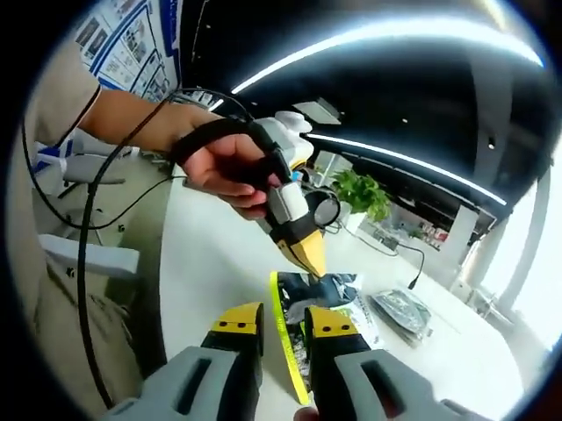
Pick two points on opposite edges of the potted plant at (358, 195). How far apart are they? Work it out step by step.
Real span ≈ 26.4 cm
Edges: (347, 170), (368, 217)
Span in the image = √((368 − 347)² + (217 − 170)²) = 51 px
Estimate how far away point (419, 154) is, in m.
3.208
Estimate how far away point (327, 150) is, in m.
5.907
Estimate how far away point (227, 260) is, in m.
0.230
